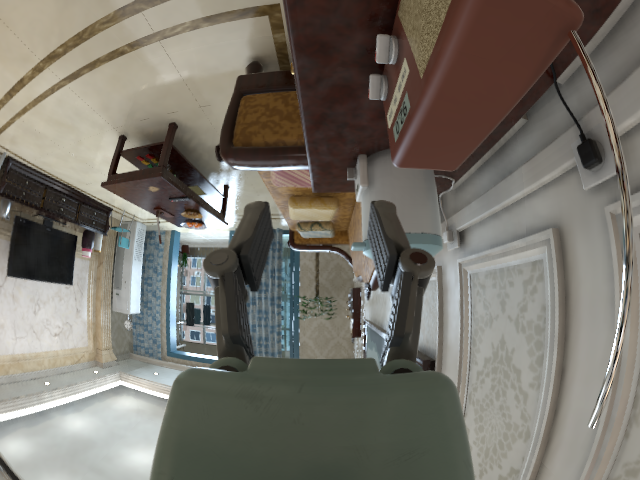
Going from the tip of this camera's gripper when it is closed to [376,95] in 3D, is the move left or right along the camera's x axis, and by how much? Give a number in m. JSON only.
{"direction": "right", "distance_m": 0.079}

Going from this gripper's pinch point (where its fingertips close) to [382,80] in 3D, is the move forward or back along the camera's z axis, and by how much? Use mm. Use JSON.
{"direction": "forward", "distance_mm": 166}

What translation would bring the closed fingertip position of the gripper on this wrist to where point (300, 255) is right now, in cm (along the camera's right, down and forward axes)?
(-33.0, 26.7, 430.6)

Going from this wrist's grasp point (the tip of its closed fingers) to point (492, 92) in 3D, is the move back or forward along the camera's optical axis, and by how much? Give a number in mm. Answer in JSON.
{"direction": "forward", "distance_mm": 30}

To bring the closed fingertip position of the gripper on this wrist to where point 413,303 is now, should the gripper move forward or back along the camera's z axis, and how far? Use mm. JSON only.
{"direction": "back", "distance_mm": 52}

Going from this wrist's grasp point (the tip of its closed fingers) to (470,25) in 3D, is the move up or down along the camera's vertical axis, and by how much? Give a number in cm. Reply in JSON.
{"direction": "up", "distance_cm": 13.5}

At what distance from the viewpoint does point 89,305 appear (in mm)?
3071

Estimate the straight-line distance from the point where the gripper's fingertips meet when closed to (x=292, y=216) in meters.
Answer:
1.896

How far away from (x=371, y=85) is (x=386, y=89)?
23 mm

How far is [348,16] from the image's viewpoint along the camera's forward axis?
0.787 ft

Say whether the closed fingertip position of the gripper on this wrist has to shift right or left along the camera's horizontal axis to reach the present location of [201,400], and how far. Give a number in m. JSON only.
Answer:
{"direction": "left", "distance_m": 0.026}

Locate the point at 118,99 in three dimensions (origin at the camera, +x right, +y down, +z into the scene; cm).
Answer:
(-129.9, -90.5, 117.0)

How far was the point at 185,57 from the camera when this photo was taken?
39.39 inches

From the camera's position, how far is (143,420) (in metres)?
2.225

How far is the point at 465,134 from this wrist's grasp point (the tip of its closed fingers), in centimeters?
21.3

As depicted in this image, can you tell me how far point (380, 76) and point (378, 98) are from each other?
0.107ft

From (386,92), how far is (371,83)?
0.025m

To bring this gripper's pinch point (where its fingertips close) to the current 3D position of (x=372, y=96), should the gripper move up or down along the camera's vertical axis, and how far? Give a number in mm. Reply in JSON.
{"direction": "up", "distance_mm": 195}

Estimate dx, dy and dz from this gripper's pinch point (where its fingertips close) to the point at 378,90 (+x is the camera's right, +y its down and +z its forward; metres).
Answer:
(0.081, -0.202, 0.180)

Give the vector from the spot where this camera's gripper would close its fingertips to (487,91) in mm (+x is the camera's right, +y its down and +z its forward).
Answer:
(142, -122, 30)
